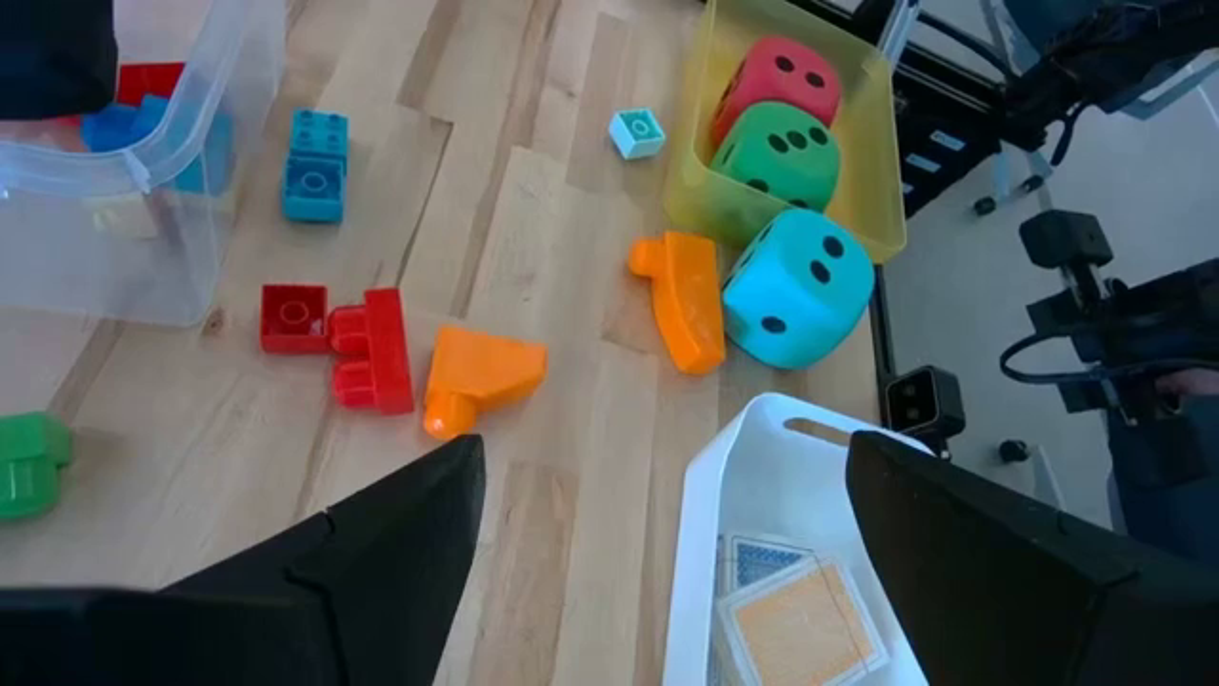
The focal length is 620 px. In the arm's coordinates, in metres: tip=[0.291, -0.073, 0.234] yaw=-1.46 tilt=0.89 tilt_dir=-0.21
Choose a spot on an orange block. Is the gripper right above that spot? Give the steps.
Orange block: pixel (671, 258)
Going straight down, the gripper lands at: (463, 594)
Offset right in the picture ≈ 0.113 m
Offset up in the picture ≈ 0.217 m
Picture right, in the arm's axes = (cos(yaw), sin(yaw)) = (cos(-1.46), sin(-1.46)) = (0.111, -0.994)
Picture up, in the arm's axes = (-sin(yaw), cos(yaw)) = (0.994, 0.111)
Move = offset right * picture right + offset up * picture up = 0.113 * (0.111, -0.994) + 0.217 * (0.994, 0.111) = (0.228, -0.088) m
Target = tip + move = (0.291, -0.073) + (0.228, -0.088) = (0.519, -0.161) m
Length of the move = sqrt(0.228^2 + (-0.088)^2) = 0.244 m
Lined up (within 0.02 m)? 0.244 >= 0.02, so no
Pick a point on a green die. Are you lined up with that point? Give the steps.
Green die: pixel (776, 155)
Going straight down, the gripper lands at: (463, 594)
Offset right in the picture ≈ 0.174 m
Offset up in the picture ≈ 0.287 m
Picture right, in the arm's axes = (cos(yaw), sin(yaw)) = (cos(-1.46), sin(-1.46)) = (0.111, -0.994)
Picture up, in the arm's axes = (-sin(yaw), cos(yaw)) = (0.994, 0.111)
Move = offset right * picture right + offset up * picture up = 0.174 * (0.111, -0.994) + 0.287 * (0.994, 0.111) = (0.305, -0.141) m
Target = tip + move = (0.291, -0.073) + (0.305, -0.141) = (0.596, -0.214) m
Length of the move = sqrt(0.305^2 + (-0.141)^2) = 0.336 m
Lined up (within 0.02 m)? 0.336 >= 0.02, so no
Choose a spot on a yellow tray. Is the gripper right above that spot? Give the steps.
Yellow tray: pixel (717, 208)
Going straight down, the gripper lands at: (463, 594)
Offset right in the picture ≈ 0.148 m
Offset up in the picture ≈ 0.264 m
Picture right, in the arm's axes = (cos(yaw), sin(yaw)) = (cos(-1.46), sin(-1.46)) = (0.111, -0.994)
Picture up, in the arm's axes = (-sin(yaw), cos(yaw)) = (0.994, 0.111)
Move = offset right * picture right + offset up * picture up = 0.148 * (0.111, -0.994) + 0.264 * (0.994, 0.111) = (0.279, -0.118) m
Target = tip + move = (0.291, -0.073) + (0.279, -0.118) = (0.570, -0.191) m
Length of the move = sqrt(0.279^2 + (-0.118)^2) = 0.303 m
Lined up (within 0.02 m)? 0.303 >= 0.02, so no
